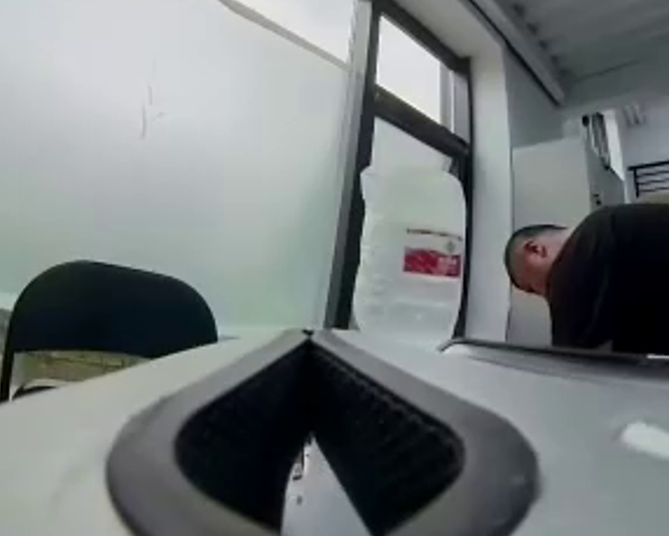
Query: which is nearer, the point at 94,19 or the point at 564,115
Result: The point at 94,19.
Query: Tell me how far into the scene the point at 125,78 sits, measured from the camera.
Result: About 32.5 inches.
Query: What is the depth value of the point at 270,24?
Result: About 43.4 inches.
